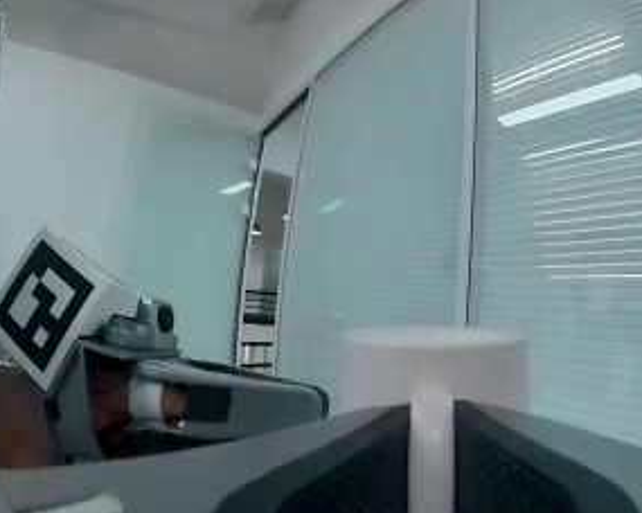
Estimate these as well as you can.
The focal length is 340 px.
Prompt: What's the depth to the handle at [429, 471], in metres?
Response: 0.096 metres

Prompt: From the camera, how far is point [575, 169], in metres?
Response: 0.524 metres

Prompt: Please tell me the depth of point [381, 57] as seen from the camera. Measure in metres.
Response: 1.309 metres

